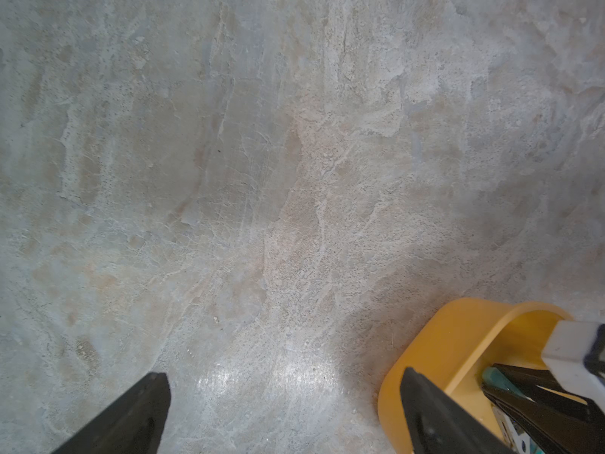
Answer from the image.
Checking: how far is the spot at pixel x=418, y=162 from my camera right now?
235 mm
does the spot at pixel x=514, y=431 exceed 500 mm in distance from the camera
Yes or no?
no
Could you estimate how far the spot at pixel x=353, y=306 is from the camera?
220 mm
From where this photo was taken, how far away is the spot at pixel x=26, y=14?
166 mm
